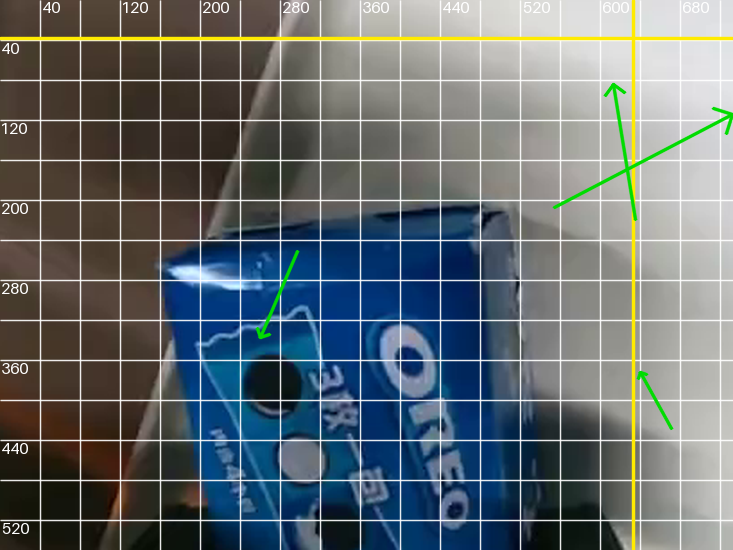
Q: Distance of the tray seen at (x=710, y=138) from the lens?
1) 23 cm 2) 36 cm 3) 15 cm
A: 3
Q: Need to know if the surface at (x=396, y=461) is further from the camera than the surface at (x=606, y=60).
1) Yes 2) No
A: 2
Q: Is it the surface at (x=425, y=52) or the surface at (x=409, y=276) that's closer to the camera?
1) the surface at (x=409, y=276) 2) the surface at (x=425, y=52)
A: 1
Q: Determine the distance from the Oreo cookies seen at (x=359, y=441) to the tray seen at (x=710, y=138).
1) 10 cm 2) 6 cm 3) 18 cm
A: 1
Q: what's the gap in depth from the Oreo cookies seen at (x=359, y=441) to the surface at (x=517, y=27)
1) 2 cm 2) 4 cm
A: 2
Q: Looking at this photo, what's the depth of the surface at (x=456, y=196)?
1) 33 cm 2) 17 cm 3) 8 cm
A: 2
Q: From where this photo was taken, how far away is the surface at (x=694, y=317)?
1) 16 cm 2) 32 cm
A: 1
